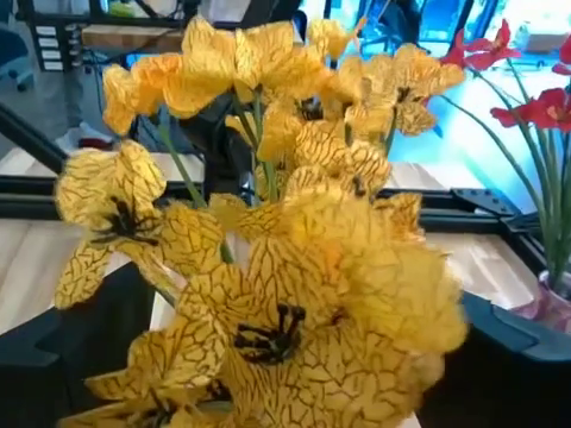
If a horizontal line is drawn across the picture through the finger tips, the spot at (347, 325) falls below it.
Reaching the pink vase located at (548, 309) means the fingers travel 22.8 centimeters to the right, 11.7 centimeters down and 14.9 centimeters forward.
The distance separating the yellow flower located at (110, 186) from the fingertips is 5.2 centimeters.
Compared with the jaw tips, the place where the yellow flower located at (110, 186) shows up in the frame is higher.
